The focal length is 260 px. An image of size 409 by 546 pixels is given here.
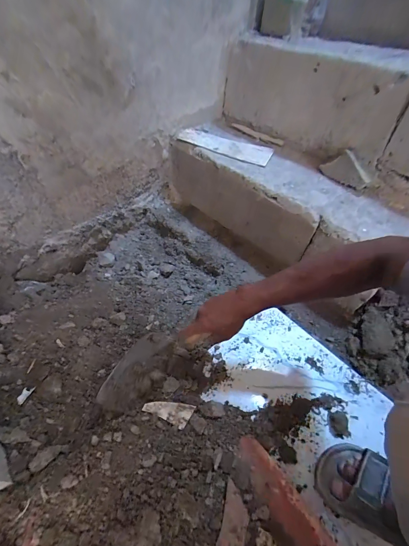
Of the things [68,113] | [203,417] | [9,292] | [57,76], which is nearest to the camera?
[203,417]

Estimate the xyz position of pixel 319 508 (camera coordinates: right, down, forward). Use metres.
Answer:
(0.193, 0.394, 0.438)

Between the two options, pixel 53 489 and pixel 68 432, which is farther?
pixel 68 432

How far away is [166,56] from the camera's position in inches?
31.24

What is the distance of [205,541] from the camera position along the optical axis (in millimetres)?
362

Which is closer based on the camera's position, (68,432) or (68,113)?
(68,432)

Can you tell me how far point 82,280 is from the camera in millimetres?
880

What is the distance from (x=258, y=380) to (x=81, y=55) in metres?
0.850

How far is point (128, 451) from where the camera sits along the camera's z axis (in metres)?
0.456

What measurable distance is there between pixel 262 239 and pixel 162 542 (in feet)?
2.352

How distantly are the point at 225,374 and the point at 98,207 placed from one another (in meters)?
0.669

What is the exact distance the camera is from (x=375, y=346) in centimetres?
65.3

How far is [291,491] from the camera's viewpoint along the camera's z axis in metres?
0.404

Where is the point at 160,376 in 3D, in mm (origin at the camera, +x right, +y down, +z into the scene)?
(-86, 199, 505)

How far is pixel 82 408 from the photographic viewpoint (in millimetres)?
552

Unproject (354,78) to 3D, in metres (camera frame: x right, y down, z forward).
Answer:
(0.447, -0.580, 0.780)

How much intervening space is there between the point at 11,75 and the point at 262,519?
0.945m

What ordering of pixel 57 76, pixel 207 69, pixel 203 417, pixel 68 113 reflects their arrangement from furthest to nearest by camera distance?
pixel 207 69, pixel 68 113, pixel 57 76, pixel 203 417

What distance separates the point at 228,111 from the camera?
1.006 m

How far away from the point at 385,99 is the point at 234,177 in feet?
1.450

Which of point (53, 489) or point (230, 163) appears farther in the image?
point (230, 163)

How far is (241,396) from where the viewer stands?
0.542 metres

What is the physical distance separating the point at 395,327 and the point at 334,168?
18.75 inches
